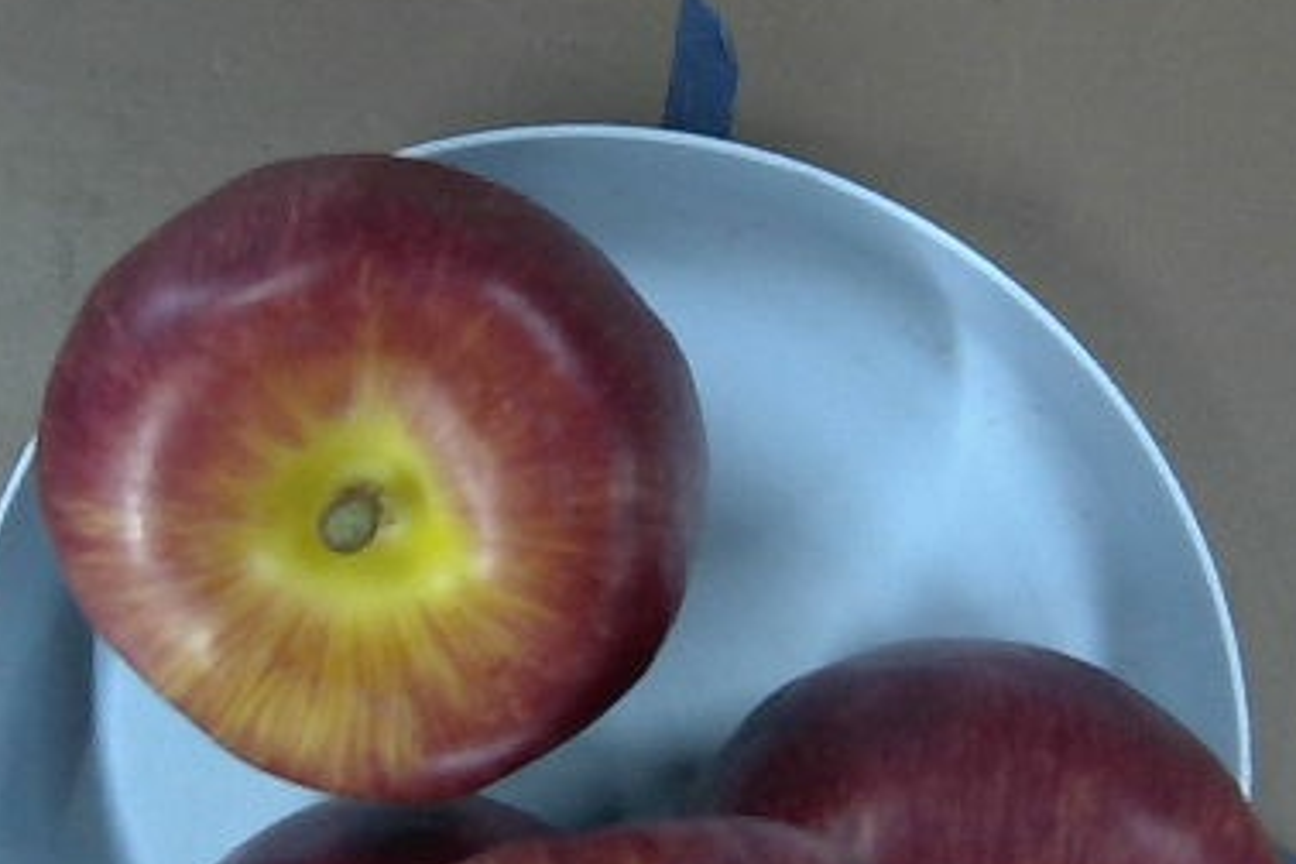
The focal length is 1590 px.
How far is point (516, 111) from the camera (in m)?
0.235
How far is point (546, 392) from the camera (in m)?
0.170
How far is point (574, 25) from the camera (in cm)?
23.2
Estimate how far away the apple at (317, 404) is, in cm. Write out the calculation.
Real size ≈ 7.5 cm
Edges: (158, 229), (598, 714)
Apparent size = sqrt((598 - 158)^2 + (714 - 229)^2) = 655 px
Distance = focal length * real size / apparent size = 1590 * 7.5 / 655 = 18.2 cm
